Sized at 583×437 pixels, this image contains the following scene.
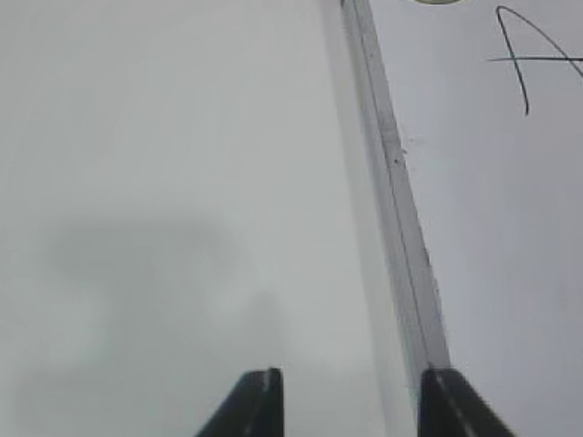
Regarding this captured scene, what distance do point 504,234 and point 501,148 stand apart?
67 millimetres

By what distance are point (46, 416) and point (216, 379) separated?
0.08m

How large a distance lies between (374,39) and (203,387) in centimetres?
27.7

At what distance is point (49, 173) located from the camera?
0.46m

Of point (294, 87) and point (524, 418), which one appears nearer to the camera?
point (524, 418)

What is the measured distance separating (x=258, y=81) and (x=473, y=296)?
0.704ft

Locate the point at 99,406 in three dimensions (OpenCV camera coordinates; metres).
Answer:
(-0.093, 0.091, 0.362)

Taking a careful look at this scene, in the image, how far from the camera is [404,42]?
512mm

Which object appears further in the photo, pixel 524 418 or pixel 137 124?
pixel 137 124

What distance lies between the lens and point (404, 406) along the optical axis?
1.150 ft

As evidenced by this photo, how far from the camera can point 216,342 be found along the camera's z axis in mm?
379

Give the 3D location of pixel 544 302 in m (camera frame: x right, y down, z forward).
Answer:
(0.133, 0.044, 0.377)

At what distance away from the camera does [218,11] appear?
55.1cm

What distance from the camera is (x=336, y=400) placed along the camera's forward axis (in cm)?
35.5

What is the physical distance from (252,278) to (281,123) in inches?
4.75

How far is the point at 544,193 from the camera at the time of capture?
0.42m

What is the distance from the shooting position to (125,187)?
0.45 meters

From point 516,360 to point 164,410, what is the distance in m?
0.17

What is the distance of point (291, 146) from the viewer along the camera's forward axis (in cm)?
46.1

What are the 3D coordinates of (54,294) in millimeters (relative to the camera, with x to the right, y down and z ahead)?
(-127, 41, 404)

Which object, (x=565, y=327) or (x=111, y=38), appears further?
(x=111, y=38)
